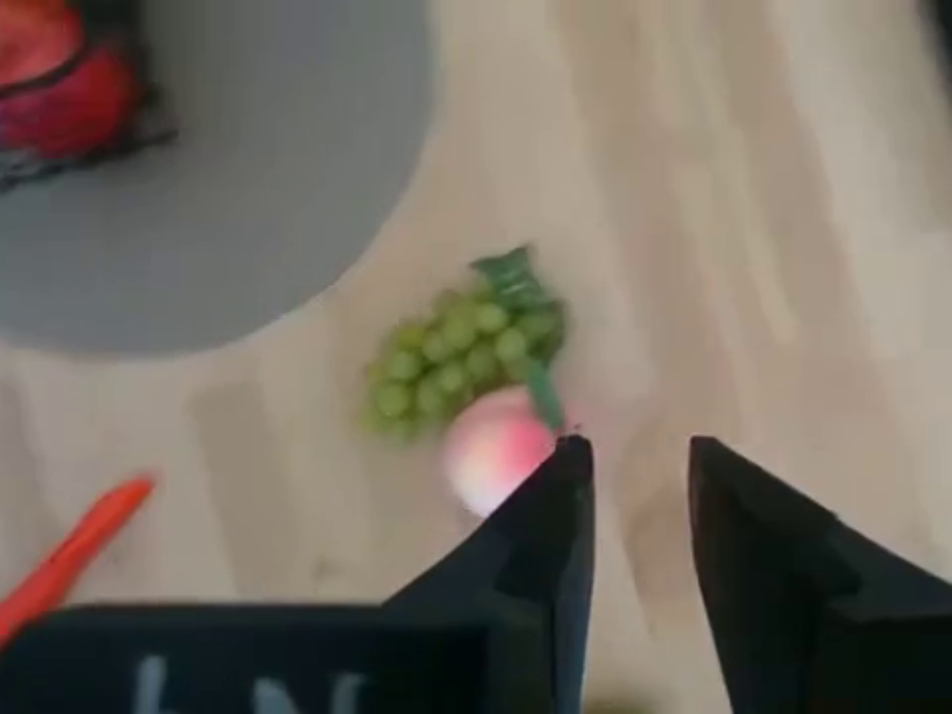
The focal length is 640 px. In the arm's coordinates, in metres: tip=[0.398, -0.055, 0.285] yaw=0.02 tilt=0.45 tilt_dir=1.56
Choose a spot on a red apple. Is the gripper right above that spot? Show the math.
Red apple: at (4, 38)
Where the gripper would land: (580, 429)
Gap right in the image ≈ -0.301 m
Gap up in the image ≈ 0.201 m
Image right, in the arm's axes = (cos(yaw), sin(yaw)) = (cos(0.02), sin(0.02)) = (1.000, 0.020)
Image up, in the arm's axes = (-sin(yaw), cos(yaw)) = (-0.020, 1.000)
Move = gap right * image right + gap up * image up = -0.301 * (1.000, 0.020) + 0.201 * (-0.020, 1.000) = (-0.305, 0.195) m
New position = tip + move = (0.398, -0.055) + (-0.305, 0.195) = (0.093, 0.140) m
Distance to move = sqrt((-0.305)^2 + 0.195^2) = 0.362 m
Lined up (within 0.02 m)? 0.362 >= 0.02, so no
